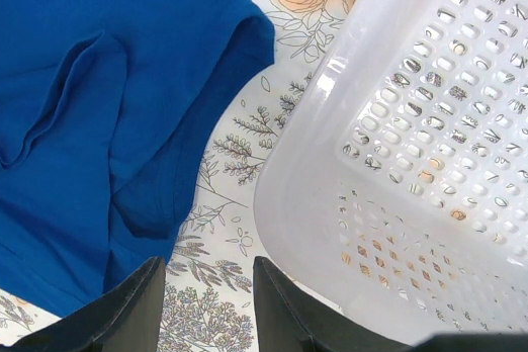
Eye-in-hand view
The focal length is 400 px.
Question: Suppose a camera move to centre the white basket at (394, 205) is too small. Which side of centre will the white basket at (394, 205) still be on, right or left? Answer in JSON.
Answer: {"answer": "right"}

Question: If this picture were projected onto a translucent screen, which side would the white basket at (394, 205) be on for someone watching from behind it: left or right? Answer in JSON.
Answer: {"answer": "left"}

